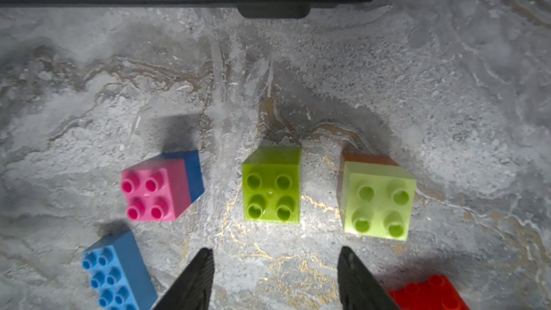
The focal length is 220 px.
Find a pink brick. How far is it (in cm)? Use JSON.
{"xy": [153, 182], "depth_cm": 13.4}
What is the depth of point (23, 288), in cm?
22.0
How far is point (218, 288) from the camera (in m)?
0.185
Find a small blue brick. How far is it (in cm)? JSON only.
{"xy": [113, 263], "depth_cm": 17.6}
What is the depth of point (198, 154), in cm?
16.8
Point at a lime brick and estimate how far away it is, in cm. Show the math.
Pixel: (271, 167)
Opposite edges: (242, 184), (299, 185)
Apparent size = √((299 − 242)² + (185 − 184)²) = 57 px
True size ≈ 3.1 cm
Depth = focal length × true size / apparent size = 220 × 3.1 / 57 = 12.0 cm
